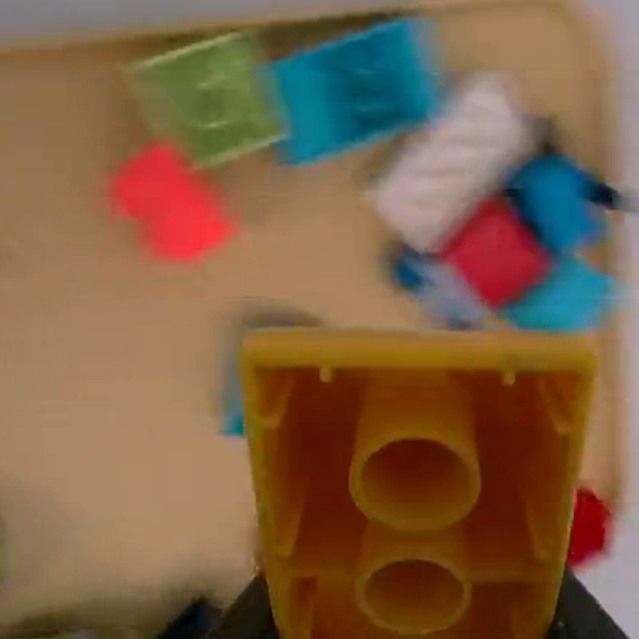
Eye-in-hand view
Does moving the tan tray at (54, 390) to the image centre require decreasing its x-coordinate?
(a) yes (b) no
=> b
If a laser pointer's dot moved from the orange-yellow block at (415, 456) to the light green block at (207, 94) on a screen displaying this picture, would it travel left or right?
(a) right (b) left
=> b
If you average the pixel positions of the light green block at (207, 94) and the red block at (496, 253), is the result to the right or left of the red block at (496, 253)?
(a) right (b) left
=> b
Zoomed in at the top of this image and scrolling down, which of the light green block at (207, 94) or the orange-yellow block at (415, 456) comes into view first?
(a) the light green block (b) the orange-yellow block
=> a
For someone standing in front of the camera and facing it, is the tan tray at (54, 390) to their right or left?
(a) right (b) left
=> a
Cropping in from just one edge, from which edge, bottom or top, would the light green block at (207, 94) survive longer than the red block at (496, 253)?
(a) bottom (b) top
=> a
